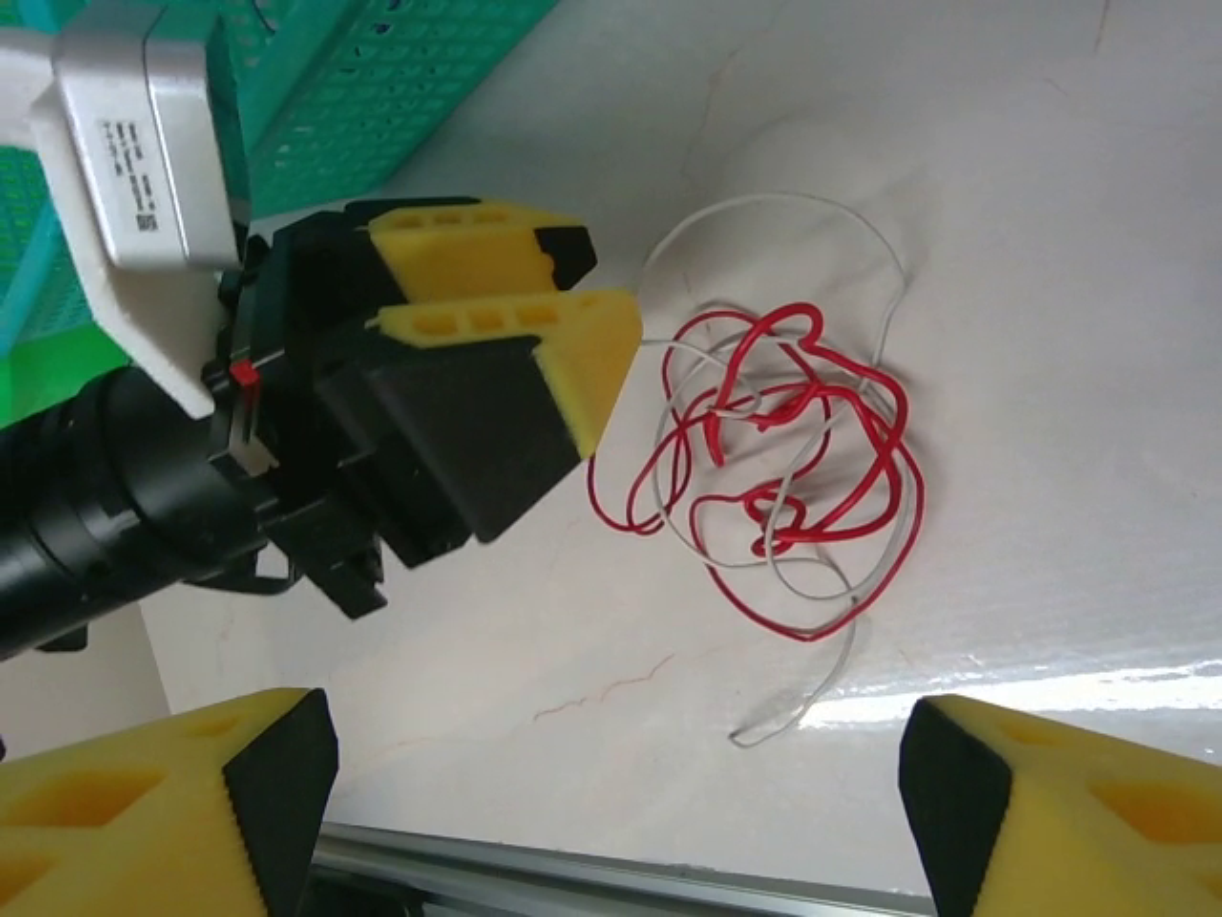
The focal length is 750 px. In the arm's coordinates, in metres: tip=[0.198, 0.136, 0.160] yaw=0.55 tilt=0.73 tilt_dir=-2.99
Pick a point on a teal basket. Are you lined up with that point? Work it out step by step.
Teal basket: pixel (346, 81)
Spot straight below the gripper: (959, 496)
Error right in the picture ≈ -0.173 m
Error up in the picture ≈ 0.120 m
Picture right, in the arm's axes = (cos(yaw), sin(yaw)) = (cos(0.55), sin(0.55)) = (0.853, 0.523)
Picture up, in the arm's axes = (-sin(yaw), cos(yaw)) = (-0.523, 0.853)
Move = error right × picture right + error up × picture up = -0.173 × (0.853, 0.523) + 0.120 × (-0.523, 0.853) = (-0.210, 0.012) m
Target = tip + move = (0.198, 0.136) + (-0.210, 0.012) = (-0.012, 0.148) m
Distance to move = √((-0.210)² + 0.012²) = 0.210 m
Lined up (within 0.02 m)? 0.210 ≥ 0.02, so no
